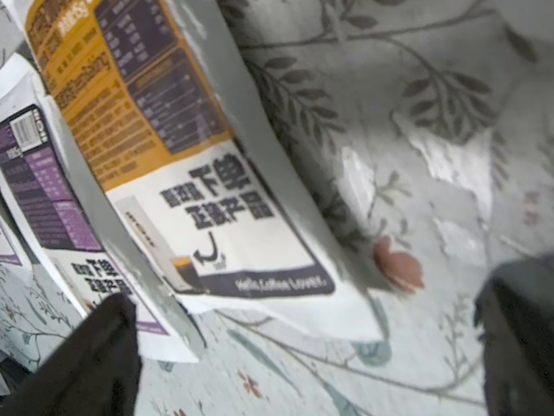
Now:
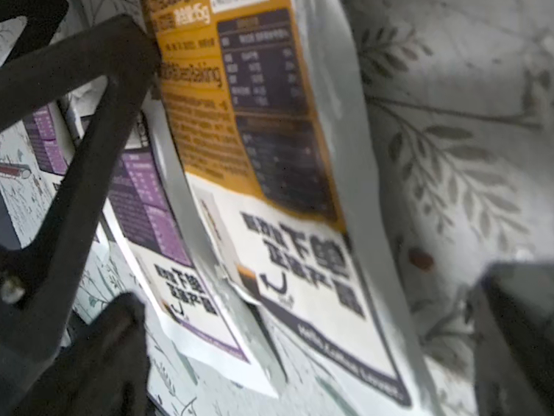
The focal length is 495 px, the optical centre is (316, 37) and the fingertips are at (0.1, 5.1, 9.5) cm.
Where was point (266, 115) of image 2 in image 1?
[149, 67]
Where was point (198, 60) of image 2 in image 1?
[87, 57]
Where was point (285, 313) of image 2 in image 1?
[220, 277]
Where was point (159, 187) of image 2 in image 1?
[62, 179]
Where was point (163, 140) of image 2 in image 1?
[63, 133]
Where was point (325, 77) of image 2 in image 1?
[185, 8]
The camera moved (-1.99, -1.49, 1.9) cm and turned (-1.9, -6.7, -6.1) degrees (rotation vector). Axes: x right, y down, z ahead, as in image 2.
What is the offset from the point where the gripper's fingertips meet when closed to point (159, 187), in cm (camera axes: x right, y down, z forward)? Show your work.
Match in image 1: (62, 179)
Lens distortion: small
With the camera's turn undone = (62, 179) rotated by (1.9, 6.7, 6.1) degrees = (121, 132)
Parallax in y = 132 − 187 = -55 px
Pixels from centre = 132 − 37 = 95 px
Depth = (focal length × move down − pixels from centre × move ahead) ÷ parallax = (495 × (-1.49) − 95 × 1.9) ÷ (-55) = (-737.55 − 180.5) ÷ (-55) = -918.05 ÷ (-55) = 16.7 cm
Right of the camera ≈ -5.3 cm
Down from the camera ≈ 4.7 cm
Offset = (right, down, depth) − fingertips = (-5.3, 4.7, 16.7) − (0.1, 5.1, 9.5) = (-5.4, -0.4, 7.2) cm
Between the fingers? no
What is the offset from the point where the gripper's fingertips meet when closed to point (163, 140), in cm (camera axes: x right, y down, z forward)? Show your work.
Match in image 1: (63, 133)
Lens distortion: small
With the camera's turn undone = (63, 133) rotated by (1.9, 6.7, 6.1) degrees = (126, 89)
Parallax in y = 89 − 140 = -51 px
Pixels from centre = 89 − 37 = 52 px
Depth = (focal length × move down − pixels from centre × move ahead) ÷ parallax = (495 × (-1.49) − 52 × 1.9) ÷ (-51) = (-737.55 − 98.8) ÷ (-51) = -836.35 ÷ (-51) = 16.4 cm
Right of the camera ≈ -5.1 cm
Down from the camera ≈ 3.2 cm
Offset = (right, down, depth) − fingertips = (-5.1, 3.2, 16.4) − (0.1, 5.1, 9.5) = (-5.2, -1.9, 6.9) cm
Between the fingers? no
